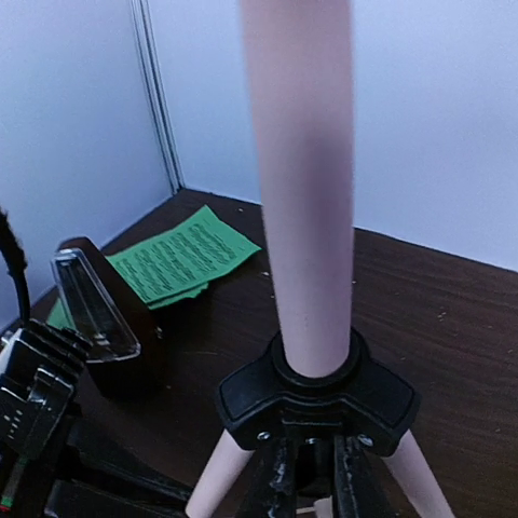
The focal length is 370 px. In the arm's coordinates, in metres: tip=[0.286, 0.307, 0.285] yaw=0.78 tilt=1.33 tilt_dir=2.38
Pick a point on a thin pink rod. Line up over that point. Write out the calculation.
Thin pink rod: pixel (298, 43)
Spot straight below the gripper: below the picture
Gap right in the picture ~ 0.007 m
Gap up in the picture ~ 0.021 m
Picture right, in the arm's axes = (cos(yaw), sin(yaw)) = (cos(0.78), sin(0.78)) = (0.711, 0.703)
Picture up, in the arm's axes = (-sin(yaw), cos(yaw)) = (-0.703, 0.711)
Move = gap right * picture right + gap up * picture up = 0.007 * (0.711, 0.703) + 0.021 * (-0.703, 0.711) = (-0.010, 0.020) m
New position = tip + move = (0.286, 0.307) + (-0.010, 0.020) = (0.276, 0.327) m
Length of the move = sqrt((-0.010)**2 + 0.020**2) = 0.022 m
Lined up before the move (within 0.02 m)? 0.022 >= 0.02, so no
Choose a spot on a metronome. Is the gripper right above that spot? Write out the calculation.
Metronome: pixel (104, 308)
Spot straight below the gripper: below the picture
Gap right in the picture ~ -0.237 m
Gap up in the picture ~ 0.203 m
Picture right, in the arm's axes = (cos(yaw), sin(yaw)) = (cos(0.78), sin(0.78)) = (0.711, 0.703)
Picture up, in the arm's axes = (-sin(yaw), cos(yaw)) = (-0.703, 0.711)
Move = gap right * picture right + gap up * picture up = -0.237 * (0.711, 0.703) + 0.203 * (-0.703, 0.711) = (-0.311, -0.022) m
New position = tip + move = (0.286, 0.307) + (-0.311, -0.022) = (-0.025, 0.285) m
Length of the move = sqrt((-0.311)**2 + (-0.022)**2) = 0.312 m
Lined up (within 0.02 m)? 0.312 >= 0.02, so no
